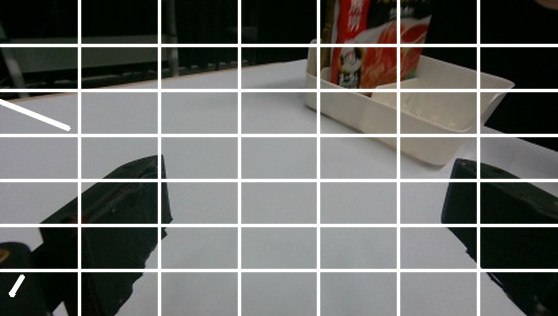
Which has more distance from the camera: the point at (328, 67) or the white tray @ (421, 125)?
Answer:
The point at (328, 67)
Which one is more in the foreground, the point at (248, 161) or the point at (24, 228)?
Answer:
The point at (24, 228)
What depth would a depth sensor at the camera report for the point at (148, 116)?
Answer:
13 inches
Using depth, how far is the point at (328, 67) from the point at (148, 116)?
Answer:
10 inches
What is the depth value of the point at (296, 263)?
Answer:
8 inches
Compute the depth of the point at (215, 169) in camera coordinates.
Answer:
11 inches
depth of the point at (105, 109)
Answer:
13 inches
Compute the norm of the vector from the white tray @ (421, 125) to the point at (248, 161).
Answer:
8 inches
